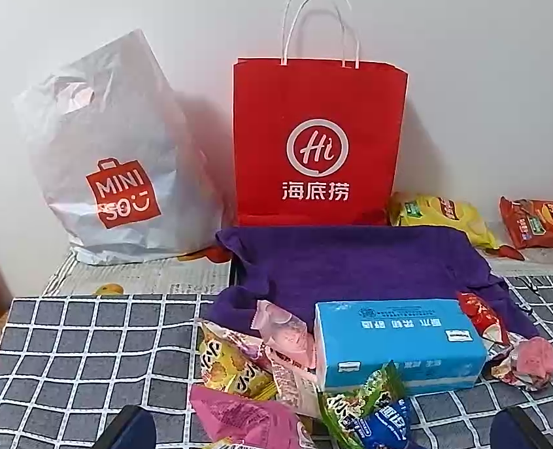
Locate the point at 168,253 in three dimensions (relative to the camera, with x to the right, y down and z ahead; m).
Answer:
(-0.159, 0.039, 0.579)

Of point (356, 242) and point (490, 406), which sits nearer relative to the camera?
point (490, 406)

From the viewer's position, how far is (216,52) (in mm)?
582

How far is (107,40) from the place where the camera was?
55.6cm

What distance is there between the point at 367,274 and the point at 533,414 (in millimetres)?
286

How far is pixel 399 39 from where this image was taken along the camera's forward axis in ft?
1.91

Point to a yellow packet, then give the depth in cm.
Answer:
(226, 366), 33.1 cm

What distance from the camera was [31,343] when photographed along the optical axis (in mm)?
398

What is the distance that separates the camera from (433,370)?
32.3cm

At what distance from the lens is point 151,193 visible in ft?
1.72

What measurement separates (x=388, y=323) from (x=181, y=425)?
212 mm

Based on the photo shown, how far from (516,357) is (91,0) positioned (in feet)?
2.47

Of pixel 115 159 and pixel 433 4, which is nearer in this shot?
pixel 115 159

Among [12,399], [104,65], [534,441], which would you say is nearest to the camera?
[534,441]

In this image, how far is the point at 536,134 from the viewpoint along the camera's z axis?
65.2cm

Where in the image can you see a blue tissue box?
(396, 340)

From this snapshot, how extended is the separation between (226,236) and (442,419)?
0.37m

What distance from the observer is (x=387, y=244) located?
58.7 cm

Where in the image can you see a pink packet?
(265, 444)

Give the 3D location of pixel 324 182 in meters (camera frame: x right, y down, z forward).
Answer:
(0.068, -0.061, 0.572)

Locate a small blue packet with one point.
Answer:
[392,432]
